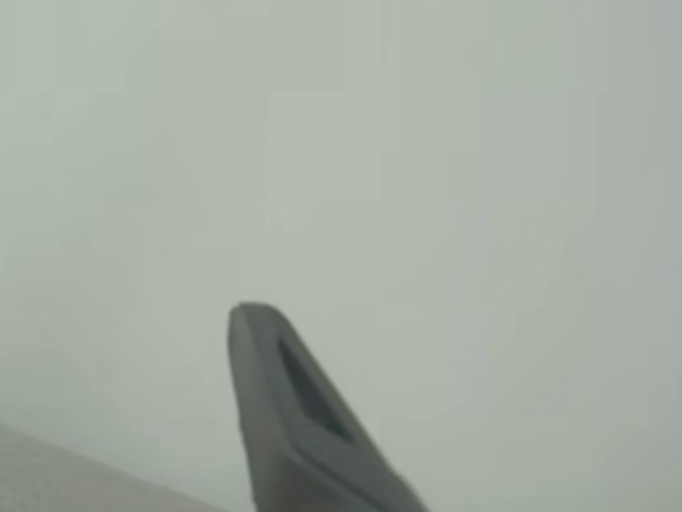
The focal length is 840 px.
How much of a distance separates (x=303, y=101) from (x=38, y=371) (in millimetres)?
275

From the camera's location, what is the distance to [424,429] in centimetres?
75.7

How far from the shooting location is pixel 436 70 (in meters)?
0.653

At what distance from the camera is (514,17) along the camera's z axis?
2.197 feet

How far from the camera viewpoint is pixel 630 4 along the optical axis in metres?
0.711

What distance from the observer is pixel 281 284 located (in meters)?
0.649

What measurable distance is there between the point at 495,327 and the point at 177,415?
0.270 meters

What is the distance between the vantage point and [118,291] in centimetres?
59.2

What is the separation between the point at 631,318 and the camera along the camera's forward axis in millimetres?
811

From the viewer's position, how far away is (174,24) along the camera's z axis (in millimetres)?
552

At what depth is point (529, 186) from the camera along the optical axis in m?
0.721

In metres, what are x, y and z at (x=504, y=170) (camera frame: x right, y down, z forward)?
(0.116, -0.065, 0.706)

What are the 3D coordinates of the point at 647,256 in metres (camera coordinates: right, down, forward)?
(0.237, -0.001, 0.794)

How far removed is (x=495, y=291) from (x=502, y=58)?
184 millimetres

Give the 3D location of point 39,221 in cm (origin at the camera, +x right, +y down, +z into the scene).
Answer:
(-20.3, -2.4, 54.9)
